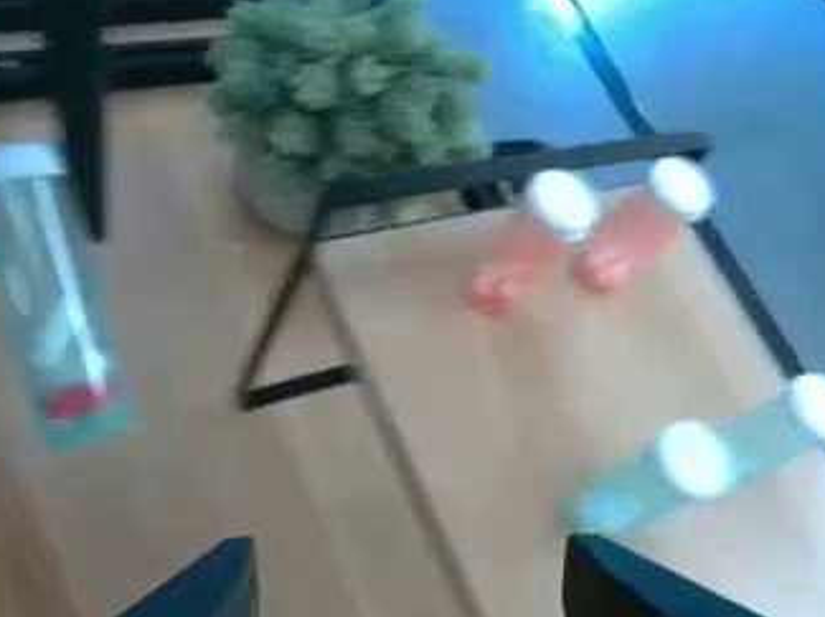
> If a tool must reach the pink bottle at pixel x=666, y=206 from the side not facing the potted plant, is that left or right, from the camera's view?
Right.
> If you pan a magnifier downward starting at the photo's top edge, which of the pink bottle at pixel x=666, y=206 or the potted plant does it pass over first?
The potted plant.
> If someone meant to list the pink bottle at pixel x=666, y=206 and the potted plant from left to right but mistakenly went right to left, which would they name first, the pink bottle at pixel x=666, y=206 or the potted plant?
The pink bottle.
